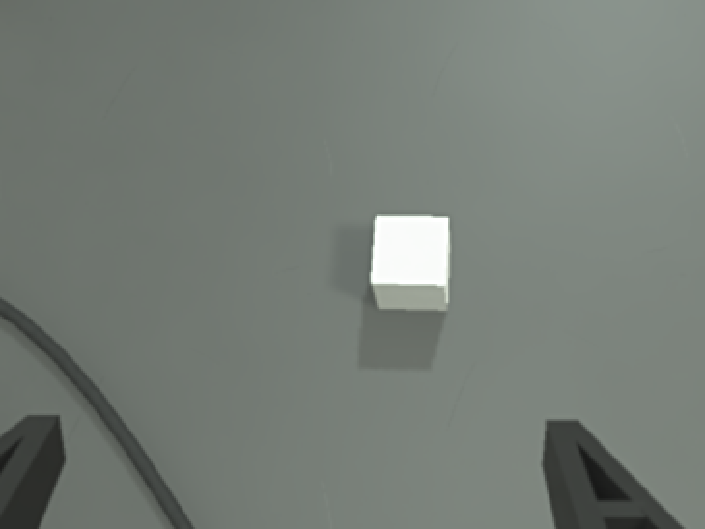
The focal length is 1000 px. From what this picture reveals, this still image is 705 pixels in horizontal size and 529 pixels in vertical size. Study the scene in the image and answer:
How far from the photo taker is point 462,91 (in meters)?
0.47

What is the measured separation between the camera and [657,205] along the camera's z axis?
1.444 feet

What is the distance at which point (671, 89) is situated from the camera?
46.2 centimetres

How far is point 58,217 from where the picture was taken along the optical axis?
473 millimetres

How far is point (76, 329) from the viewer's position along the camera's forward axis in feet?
1.47

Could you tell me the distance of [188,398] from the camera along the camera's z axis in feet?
1.41

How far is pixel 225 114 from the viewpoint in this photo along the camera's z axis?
0.48m

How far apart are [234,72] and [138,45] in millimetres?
55

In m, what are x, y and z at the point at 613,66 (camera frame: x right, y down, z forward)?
(0.123, -0.094, 0.471)

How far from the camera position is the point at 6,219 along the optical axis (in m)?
0.48

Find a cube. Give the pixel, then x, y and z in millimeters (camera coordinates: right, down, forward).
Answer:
(412,263), at (25, 0, 410)

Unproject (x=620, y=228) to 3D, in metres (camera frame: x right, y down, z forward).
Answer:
(0.118, -0.016, 0.438)
